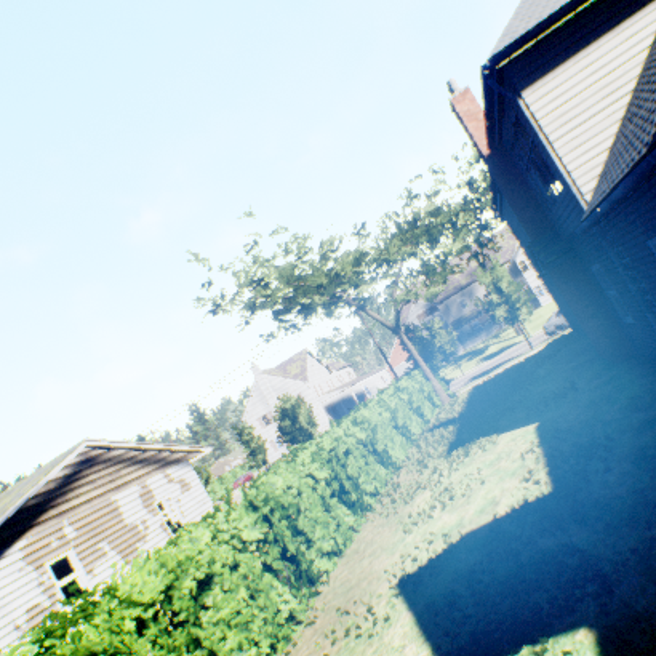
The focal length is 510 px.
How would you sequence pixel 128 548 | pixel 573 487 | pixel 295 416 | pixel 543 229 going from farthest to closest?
pixel 295 416 > pixel 128 548 > pixel 543 229 > pixel 573 487

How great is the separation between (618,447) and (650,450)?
870mm

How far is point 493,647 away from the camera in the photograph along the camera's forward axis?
489cm

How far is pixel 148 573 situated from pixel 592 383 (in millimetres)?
10566

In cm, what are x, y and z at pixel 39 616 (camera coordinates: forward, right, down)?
(1523, -809, 825)

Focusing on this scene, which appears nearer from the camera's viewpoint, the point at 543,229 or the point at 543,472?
the point at 543,472

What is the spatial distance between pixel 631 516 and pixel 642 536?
52cm

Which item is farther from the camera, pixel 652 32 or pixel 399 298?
pixel 399 298

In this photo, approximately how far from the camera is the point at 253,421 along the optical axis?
230ft

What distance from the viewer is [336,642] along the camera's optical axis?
23.5 ft

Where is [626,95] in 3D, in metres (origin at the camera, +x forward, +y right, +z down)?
(9.02, 5.50, -4.26)

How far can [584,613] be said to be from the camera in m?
4.55

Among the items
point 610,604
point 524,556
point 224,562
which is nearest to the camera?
point 610,604

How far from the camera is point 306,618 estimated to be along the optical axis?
28.8ft

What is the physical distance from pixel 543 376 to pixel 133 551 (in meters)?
15.8

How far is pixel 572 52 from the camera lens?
9312mm

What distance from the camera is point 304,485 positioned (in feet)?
37.9

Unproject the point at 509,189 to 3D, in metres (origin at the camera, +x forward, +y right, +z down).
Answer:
(14.04, 5.15, -3.86)

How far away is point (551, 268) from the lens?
41.9 ft

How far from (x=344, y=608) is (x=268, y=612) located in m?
1.22

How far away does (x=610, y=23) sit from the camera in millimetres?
9079

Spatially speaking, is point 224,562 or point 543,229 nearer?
point 224,562

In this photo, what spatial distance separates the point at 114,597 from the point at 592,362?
13226 mm
